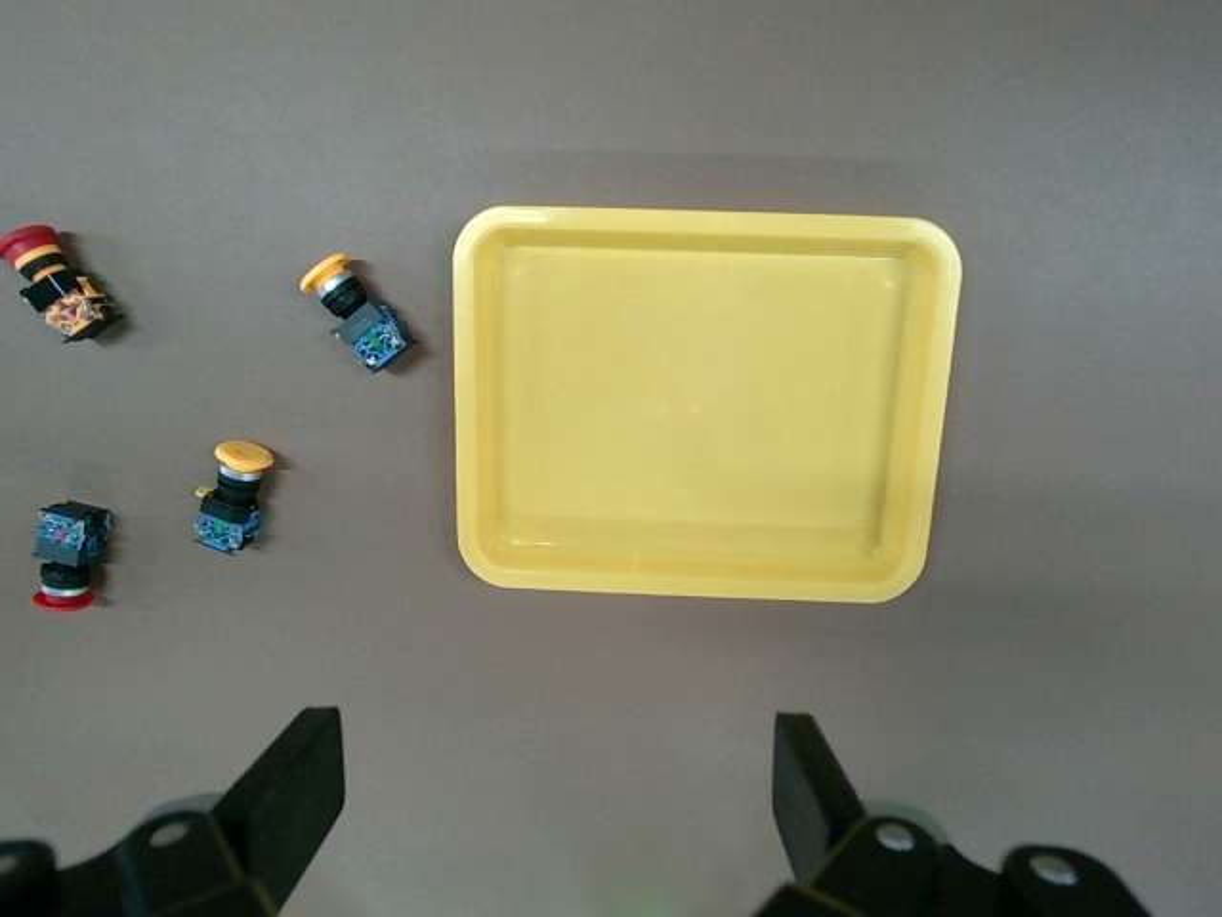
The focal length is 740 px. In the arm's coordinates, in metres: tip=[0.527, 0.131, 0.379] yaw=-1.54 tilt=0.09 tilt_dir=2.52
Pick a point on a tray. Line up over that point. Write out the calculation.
Tray: at (701, 396)
Going straight down, the gripper lands at: (625, 444)
Error right in the image ~ 0.055 m
Error up in the image ~ 0.035 m
Image right, in the arm's axes = (cos(yaw), sin(yaw)) = (cos(-1.54), sin(-1.54)) = (0.031, -1.000)
Image up, in the arm's axes = (-sin(yaw), cos(yaw)) = (1.000, 0.031)
Move = error right * image right + error up * image up = 0.055 * (0.031, -1.000) + 0.035 * (1.000, 0.031) = (0.037, -0.054) m
New position = tip + move = (0.527, 0.131) + (0.037, -0.054) = (0.564, 0.077) m
Length of the move = sqrt(0.037**2 + (-0.054)**2) = 0.065 m
Lined up before the move (within 0.02 m)? 0.065 >= 0.02, so no
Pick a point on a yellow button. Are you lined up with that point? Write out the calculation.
Yellow button: at (243, 457)
Going straight down, the gripper lands at: (625, 444)
Error right in the image ~ -0.273 m
Error up in the image ~ -0.005 m
Image right, in the arm's axes = (cos(yaw), sin(yaw)) = (cos(-1.54), sin(-1.54)) = (0.031, -1.000)
Image up, in the arm's axes = (-sin(yaw), cos(yaw)) = (1.000, 0.031)
Move = error right * image right + error up * image up = -0.273 * (0.031, -1.000) + (-0.005) * (1.000, 0.031) = (-0.013, 0.273) m
New position = tip + move = (0.527, 0.131) + (-0.013, 0.273) = (0.514, 0.404) m
Length of the move = sqrt((-0.013)**2 + 0.273**2) = 0.273 m
Lined up (within 0.02 m)? 0.273 >= 0.02, so no
